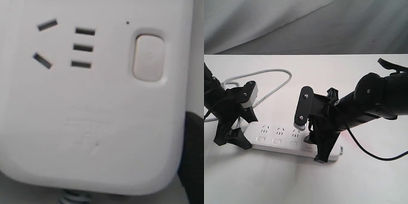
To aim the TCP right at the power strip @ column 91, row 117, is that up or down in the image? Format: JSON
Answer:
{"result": "up"}
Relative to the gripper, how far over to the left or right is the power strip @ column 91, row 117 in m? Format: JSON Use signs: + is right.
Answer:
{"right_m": 0.001}
